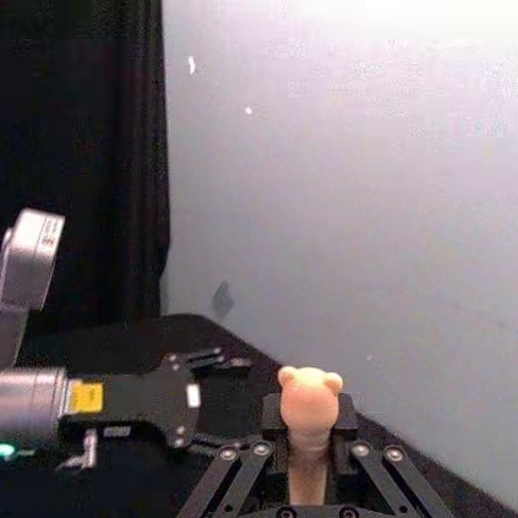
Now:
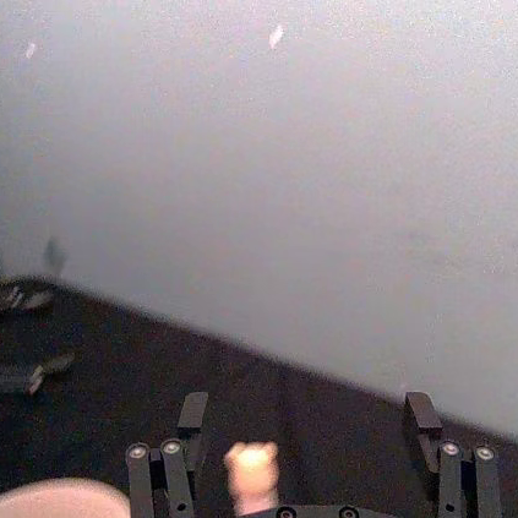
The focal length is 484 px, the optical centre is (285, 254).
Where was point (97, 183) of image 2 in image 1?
[283, 241]
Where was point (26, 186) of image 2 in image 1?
[210, 230]
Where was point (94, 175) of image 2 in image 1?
[282, 234]
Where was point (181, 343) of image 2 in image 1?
hidden
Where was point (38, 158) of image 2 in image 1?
[229, 207]
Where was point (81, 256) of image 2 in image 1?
[248, 307]
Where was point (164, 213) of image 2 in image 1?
[349, 286]
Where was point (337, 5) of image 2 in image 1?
out of view
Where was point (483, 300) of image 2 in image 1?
out of view
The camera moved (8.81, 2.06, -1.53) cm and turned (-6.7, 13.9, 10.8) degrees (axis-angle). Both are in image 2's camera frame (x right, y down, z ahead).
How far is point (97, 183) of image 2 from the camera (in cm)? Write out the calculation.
Same point in image 1: (283, 241)
Lens distortion: small
Without the rotation = (283, 241) rotated by (6.7, -13.9, -10.8) degrees = (155, 195)
Disparity in x = 155 - 97 = 58 px
Pixels from centre = 155 - 285 = -130 px
Depth = (focal length × move right - pixels from centre × move ahead) / disparity = (484 × 8.81 - (-130) × (-1.53)) / 58 = (4264.04 - 198.9) / 58 = 4065.14 / 58 = 70.1 cm
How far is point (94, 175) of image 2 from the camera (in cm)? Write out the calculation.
Same point in image 1: (282, 234)
Lens distortion: small
Without the rotation = (282, 234) rotated by (6.7, -13.9, -10.8) degrees = (152, 188)
Disparity in x = 152 - 94 = 58 px
Pixels from centre = 152 - 285 = -133 px
Depth = (focal length × move right - pixels from centre × move ahead) / disparity = (484 × 8.81 - (-133) × (-1.53)) / 58 = (4264.04 - 203.49) / 58 = 4060.55 / 58 = 70.0 cm
